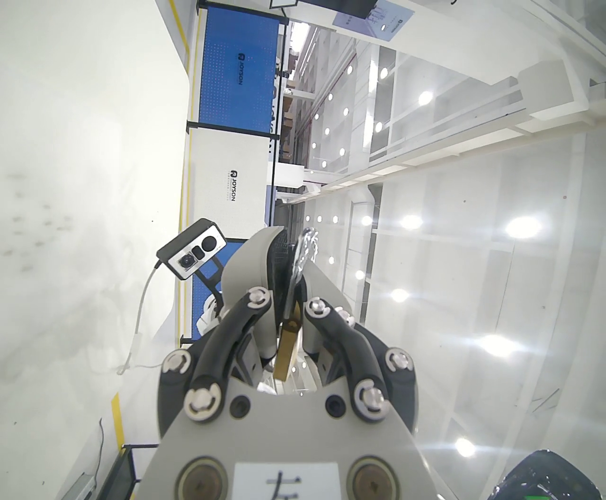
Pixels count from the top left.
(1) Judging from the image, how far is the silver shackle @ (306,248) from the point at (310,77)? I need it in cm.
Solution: Roughly 802 cm.
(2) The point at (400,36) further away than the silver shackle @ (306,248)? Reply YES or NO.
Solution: YES.
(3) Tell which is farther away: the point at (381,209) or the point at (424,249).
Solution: The point at (381,209).
